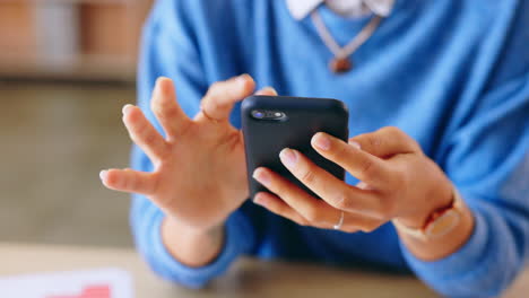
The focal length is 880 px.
greater camera distance (the smartphone, the necklace)	The necklace.
camera range to the spot at 343,73	0.780 m.
distance camera to the spot at 358,90	0.776 m.
depth at the spot at 31,253	0.772 m.
